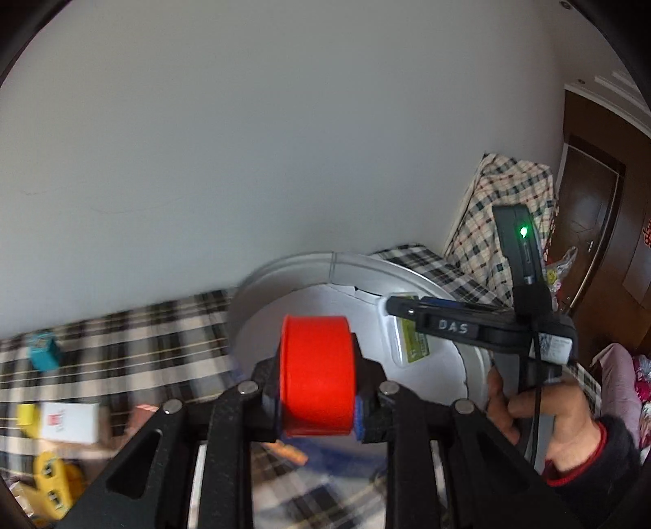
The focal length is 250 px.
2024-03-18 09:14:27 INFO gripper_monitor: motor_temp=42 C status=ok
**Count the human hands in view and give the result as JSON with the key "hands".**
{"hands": 1}

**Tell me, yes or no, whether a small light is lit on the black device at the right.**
Yes, it is lit.

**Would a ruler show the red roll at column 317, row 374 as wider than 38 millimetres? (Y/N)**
N.

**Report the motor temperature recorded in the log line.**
42 C

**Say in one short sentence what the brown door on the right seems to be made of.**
The door seems to be made of wood.

